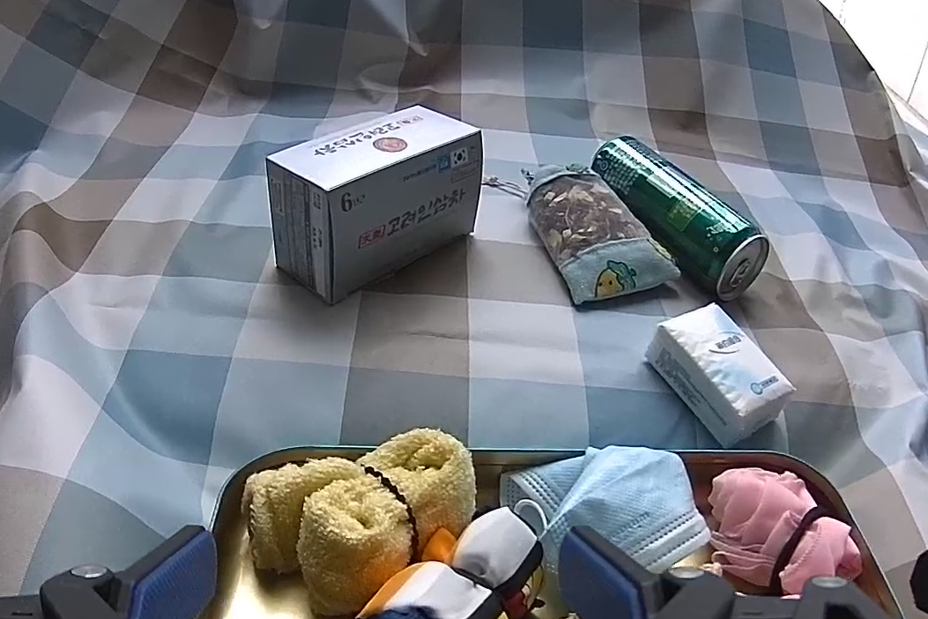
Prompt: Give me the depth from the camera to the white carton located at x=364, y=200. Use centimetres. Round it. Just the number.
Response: 34

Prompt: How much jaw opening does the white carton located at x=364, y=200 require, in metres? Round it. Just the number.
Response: 0.09

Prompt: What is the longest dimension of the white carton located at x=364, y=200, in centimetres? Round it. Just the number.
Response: 14

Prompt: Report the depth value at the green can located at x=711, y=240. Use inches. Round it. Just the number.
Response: 15

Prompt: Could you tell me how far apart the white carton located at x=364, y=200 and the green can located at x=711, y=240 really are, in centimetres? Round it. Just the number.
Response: 23

